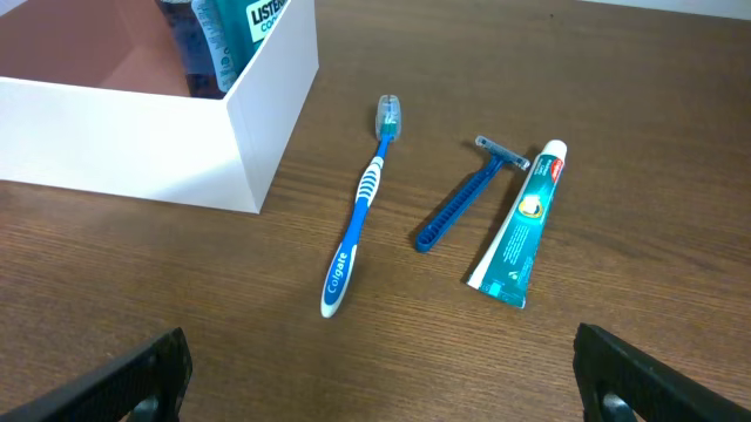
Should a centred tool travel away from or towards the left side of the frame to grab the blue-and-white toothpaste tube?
away from
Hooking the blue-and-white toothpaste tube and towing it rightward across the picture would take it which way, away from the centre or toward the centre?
away from the centre
